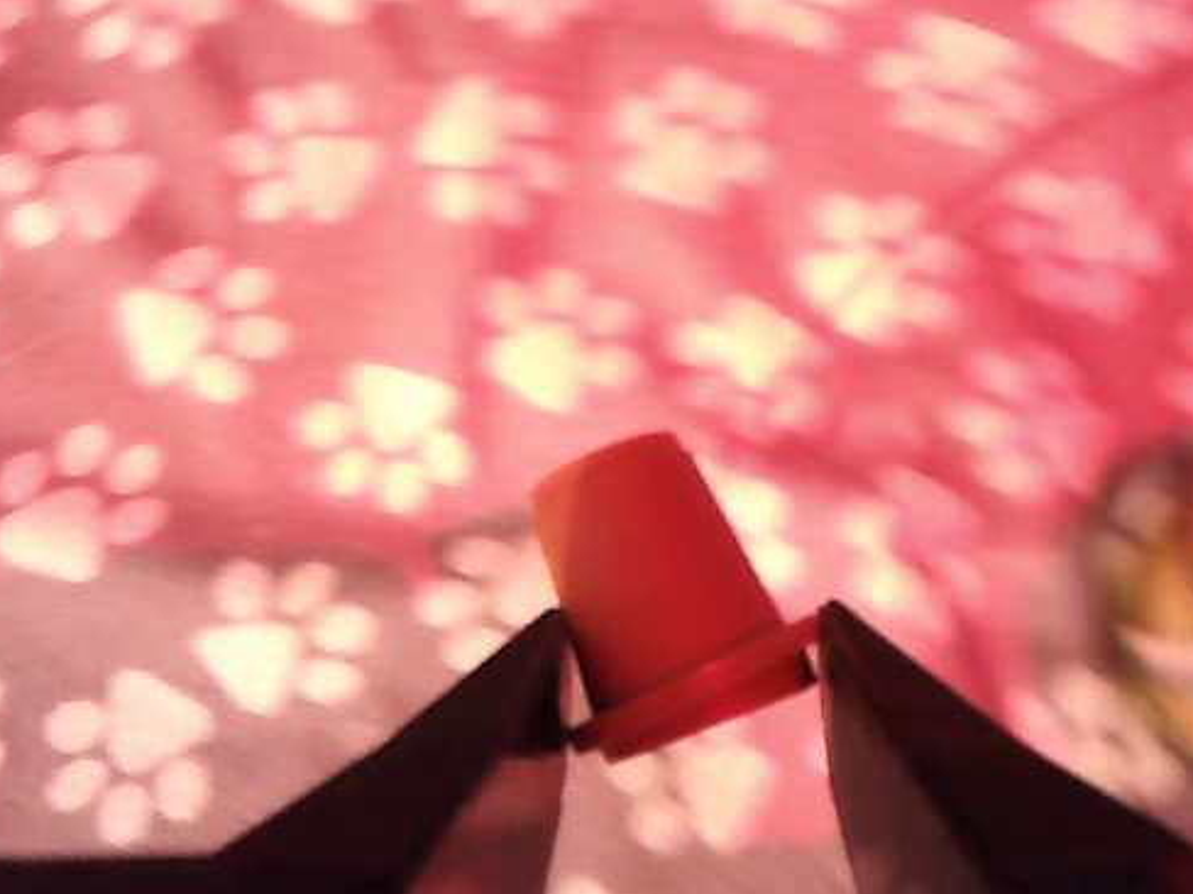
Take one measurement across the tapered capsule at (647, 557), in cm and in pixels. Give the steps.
Physical size ≈ 3.3 cm
Opposite edges: (605, 447), (712, 725)
Size in the image = √((712 − 605)² + (725 − 447)²) = 298 px
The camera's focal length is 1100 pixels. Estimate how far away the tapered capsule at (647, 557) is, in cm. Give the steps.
Depth = focal length × physical size ÷ size in the image = 1100 × 3.3 ÷ 298 = 12.2 cm
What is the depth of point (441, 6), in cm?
24.3
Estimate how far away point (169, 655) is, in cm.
22.0
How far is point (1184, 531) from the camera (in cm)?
22.6
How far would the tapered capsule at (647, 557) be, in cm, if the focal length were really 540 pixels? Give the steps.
Depth = focal length × physical size ÷ size in the image = 540 × 3.3 ÷ 298 = 6.0 cm
